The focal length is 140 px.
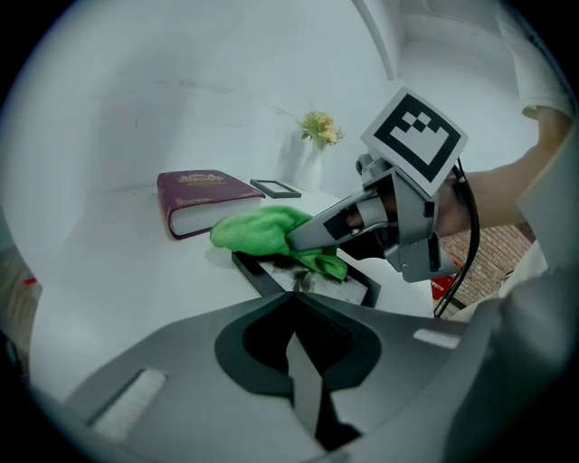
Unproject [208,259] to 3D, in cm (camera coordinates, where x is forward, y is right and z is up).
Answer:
(14.3, -9.5, -3.5)

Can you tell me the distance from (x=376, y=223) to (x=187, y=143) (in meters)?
0.463

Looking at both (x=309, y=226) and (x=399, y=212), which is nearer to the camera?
(x=399, y=212)

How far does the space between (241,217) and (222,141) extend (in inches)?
14.50

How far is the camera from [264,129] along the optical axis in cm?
42.2

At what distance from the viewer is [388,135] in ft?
0.259

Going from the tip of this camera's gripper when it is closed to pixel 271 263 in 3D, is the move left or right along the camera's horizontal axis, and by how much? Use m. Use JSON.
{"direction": "left", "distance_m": 0.029}

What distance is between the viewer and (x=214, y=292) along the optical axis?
113 millimetres

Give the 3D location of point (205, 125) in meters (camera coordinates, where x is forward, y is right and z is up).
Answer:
(0.292, -0.239, 0.296)

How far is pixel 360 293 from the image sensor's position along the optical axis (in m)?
0.137

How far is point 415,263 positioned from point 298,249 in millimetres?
117

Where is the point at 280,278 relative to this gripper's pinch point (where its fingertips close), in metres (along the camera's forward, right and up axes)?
(0.027, -0.019, 0.003)

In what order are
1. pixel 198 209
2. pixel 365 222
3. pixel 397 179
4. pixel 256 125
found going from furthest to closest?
pixel 256 125 → pixel 198 209 → pixel 365 222 → pixel 397 179

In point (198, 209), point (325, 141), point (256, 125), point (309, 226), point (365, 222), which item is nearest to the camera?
point (365, 222)

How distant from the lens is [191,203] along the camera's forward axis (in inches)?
5.91

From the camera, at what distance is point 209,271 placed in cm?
13.0

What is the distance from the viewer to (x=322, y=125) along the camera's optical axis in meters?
0.403

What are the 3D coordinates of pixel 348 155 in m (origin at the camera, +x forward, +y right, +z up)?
(0.822, 0.396, 0.511)

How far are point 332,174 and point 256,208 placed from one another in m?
0.771

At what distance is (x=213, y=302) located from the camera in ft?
0.342

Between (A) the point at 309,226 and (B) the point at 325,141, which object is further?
(B) the point at 325,141

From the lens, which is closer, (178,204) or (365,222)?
(365,222)

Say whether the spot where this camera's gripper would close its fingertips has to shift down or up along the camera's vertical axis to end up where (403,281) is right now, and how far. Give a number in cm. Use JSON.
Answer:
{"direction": "down", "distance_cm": 3.3}

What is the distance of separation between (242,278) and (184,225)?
0.350 ft

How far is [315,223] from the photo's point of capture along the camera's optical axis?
4.95 inches

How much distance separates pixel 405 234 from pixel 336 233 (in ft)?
0.195

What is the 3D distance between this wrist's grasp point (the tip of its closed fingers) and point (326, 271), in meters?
0.051
